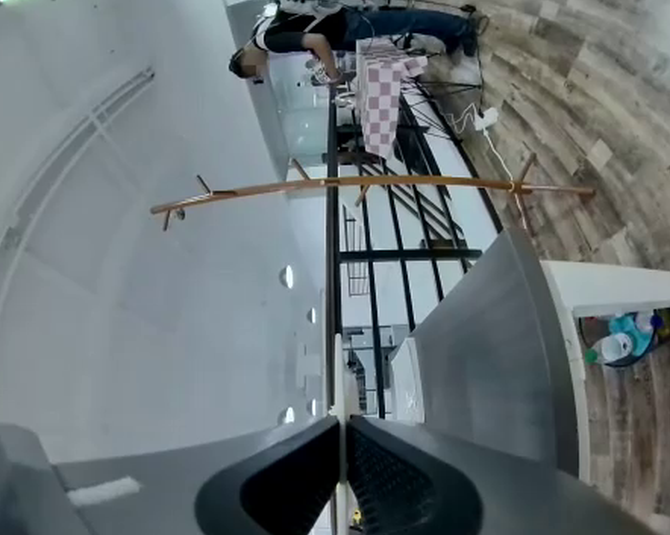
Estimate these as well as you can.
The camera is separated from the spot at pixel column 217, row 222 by 410 centimeters.
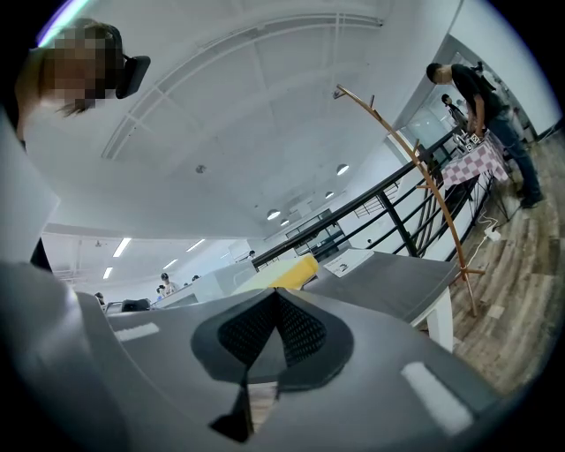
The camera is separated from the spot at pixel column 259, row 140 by 287 centimeters.
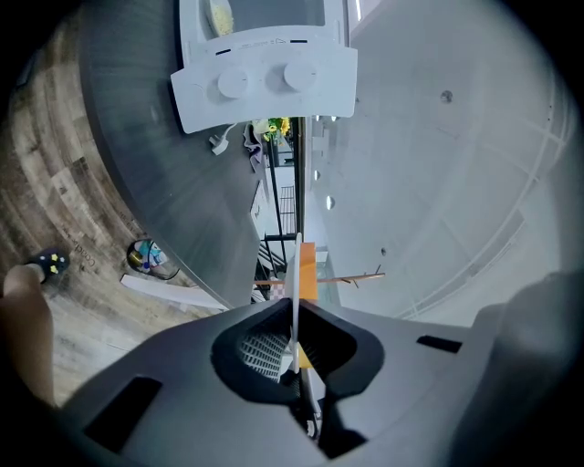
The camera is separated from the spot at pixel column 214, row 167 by 27 centimeters.
